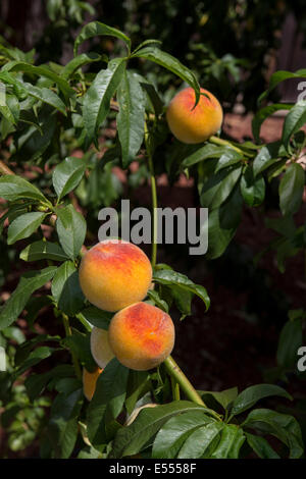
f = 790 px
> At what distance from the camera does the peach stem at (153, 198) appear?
~33.5 inches.
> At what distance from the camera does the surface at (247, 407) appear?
~29.3 inches.
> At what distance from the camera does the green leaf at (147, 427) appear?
~28.1 inches.
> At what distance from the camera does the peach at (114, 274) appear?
~28.2 inches.
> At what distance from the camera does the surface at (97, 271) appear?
~28.0 inches.
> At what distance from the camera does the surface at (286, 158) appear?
~35.3 inches.
